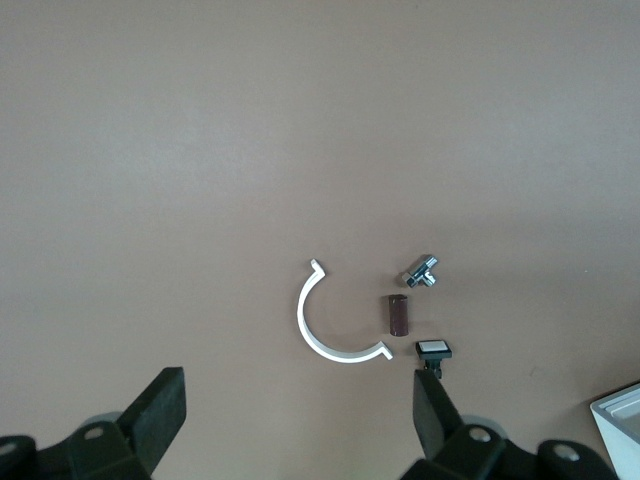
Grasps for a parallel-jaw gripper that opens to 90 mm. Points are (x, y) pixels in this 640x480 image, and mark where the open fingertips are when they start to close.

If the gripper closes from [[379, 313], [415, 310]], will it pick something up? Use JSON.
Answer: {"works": true}

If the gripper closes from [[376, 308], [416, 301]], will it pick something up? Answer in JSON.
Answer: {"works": true}

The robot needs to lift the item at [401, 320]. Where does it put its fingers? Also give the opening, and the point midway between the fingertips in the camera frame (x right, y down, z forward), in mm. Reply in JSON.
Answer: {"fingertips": [[382, 314], [411, 313]], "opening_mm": 46, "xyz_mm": [119, 111, 619]}

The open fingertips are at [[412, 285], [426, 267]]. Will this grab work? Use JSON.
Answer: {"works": false, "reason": "too_narrow"}

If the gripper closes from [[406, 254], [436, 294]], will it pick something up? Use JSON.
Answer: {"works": true}

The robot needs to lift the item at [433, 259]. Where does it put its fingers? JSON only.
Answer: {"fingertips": [[411, 260], [434, 287]]}

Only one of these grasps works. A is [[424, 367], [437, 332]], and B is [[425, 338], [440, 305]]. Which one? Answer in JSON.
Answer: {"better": "A", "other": "misses"}

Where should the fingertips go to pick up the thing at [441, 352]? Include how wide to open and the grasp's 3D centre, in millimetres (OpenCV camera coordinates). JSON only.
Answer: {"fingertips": [[431, 335], [432, 367]], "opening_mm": 56, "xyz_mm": [176, 174, 627]}

